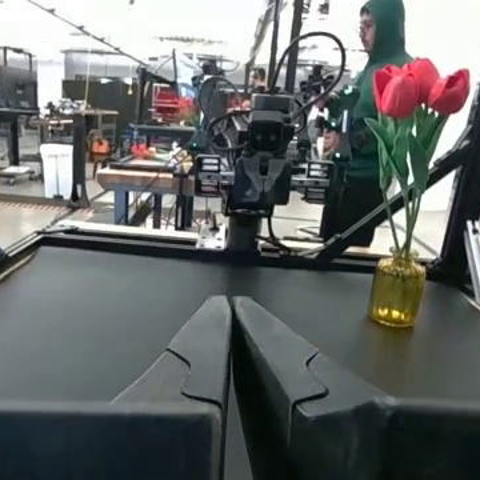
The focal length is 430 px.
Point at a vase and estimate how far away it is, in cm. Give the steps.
Location: (399, 272)
Endpoints: (389, 326), (405, 253)
Size in the image = sqrt((405 - 389)^2 + (326 - 253)^2) = 75 px
Physical size: about 9.8 cm
Distance from the camera = focal length * physical size / size in the image = 430 * 9.8 / 75 = 56.2 cm
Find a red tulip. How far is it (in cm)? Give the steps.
Location: (450, 92)
Endpoints: (434, 85), (467, 96)
Size in the image = sqrt((467 - 434)^2 + (96 - 85)^2) = 35 px
Physical size: about 3.0 cm
Distance from the camera = focal length * physical size / size in the image = 430 * 3.0 / 35 = 36.9 cm
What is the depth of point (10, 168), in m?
5.487
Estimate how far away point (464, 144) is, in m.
0.683
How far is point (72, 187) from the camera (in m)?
4.913
